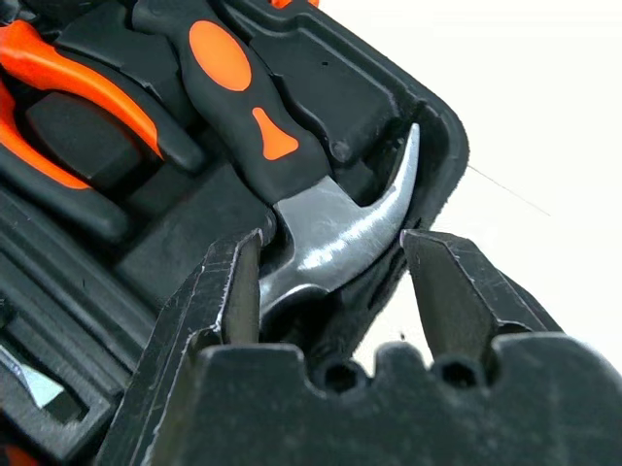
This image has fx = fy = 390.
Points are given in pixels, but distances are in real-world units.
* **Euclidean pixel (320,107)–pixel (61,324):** 11.5 cm
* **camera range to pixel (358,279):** 12.7 cm
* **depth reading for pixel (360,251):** 12.9 cm
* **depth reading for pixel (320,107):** 15.2 cm
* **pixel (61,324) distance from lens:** 10.6 cm
